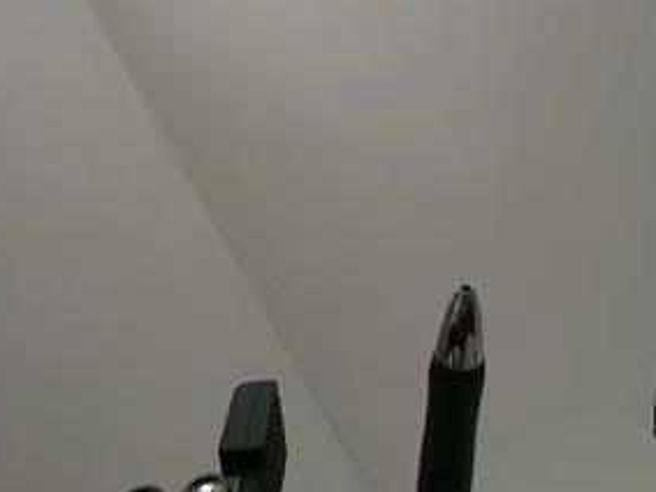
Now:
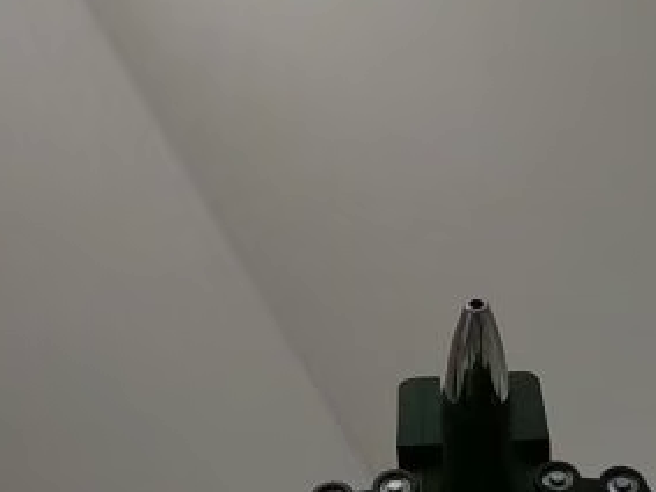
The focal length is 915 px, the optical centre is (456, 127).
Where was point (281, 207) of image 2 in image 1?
[267, 188]
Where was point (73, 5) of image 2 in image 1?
out of view
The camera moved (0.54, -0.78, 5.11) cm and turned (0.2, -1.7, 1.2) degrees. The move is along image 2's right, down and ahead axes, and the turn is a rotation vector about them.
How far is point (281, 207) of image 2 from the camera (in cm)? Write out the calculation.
Same point in image 1: (267, 188)
Lens distortion: small
Corrected for the turn = (267, 188) rotated by (-0.2, 1.7, -1.2) degrees = (296, 194)
Disparity in x = 296 − 281 = 15 px
Pixels from centre = 296 − 456 = -160 px
Depth = (focal length × move right − pixels from centre × move ahead) ÷ disparity = (915 × 0.54 − (-160) × 5.11) ÷ 15 = (494.1 − (-817.6)) ÷ 15 = 1311.7 ÷ 15 = 87.4 cm
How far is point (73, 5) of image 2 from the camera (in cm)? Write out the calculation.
Same point in image 1: out of view, so can't triangulate
Depth ≈ 82.0 cm
